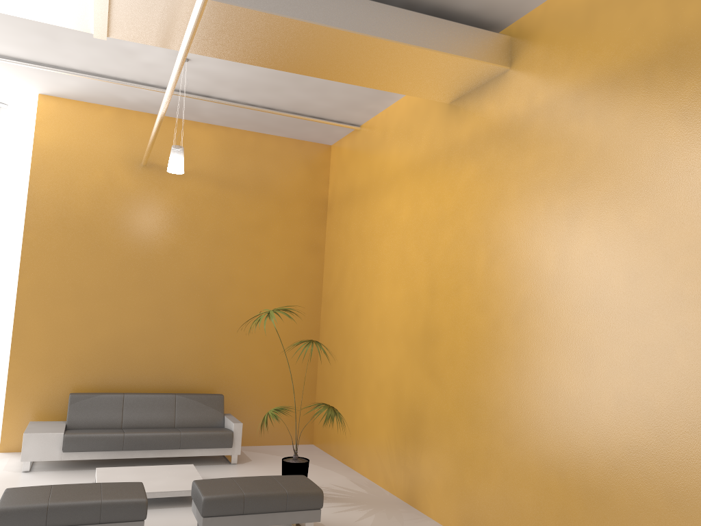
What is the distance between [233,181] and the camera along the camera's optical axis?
28.5ft

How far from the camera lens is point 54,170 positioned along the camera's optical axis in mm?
7800

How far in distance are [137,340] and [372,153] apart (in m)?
3.97

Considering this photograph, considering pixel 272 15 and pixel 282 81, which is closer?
pixel 272 15

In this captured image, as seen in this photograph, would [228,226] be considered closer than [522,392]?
No

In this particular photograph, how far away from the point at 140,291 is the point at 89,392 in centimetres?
143

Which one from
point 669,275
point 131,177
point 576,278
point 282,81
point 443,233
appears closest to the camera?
point 669,275

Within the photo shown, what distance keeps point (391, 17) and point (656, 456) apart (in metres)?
3.66

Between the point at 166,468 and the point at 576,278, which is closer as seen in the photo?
the point at 576,278

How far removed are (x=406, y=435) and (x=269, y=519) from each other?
6.40 ft

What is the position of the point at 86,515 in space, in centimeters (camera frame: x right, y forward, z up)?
(-191, 439, -182)

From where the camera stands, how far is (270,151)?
8955 millimetres

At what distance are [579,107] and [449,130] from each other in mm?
1820

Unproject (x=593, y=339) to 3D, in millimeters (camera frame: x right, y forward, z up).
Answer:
(1657, 4134, -520)

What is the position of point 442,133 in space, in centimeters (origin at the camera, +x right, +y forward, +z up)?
(95, 626, 133)

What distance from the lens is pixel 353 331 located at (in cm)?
791

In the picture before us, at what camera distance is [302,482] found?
17.3ft

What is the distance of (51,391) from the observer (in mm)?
7623

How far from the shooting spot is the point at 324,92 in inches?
283

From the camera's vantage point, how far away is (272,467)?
7416 mm

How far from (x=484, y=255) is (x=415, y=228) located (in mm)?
1341

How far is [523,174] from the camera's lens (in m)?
4.99

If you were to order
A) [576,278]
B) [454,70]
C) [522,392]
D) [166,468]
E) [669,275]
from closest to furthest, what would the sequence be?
[669,275] → [576,278] → [522,392] → [454,70] → [166,468]
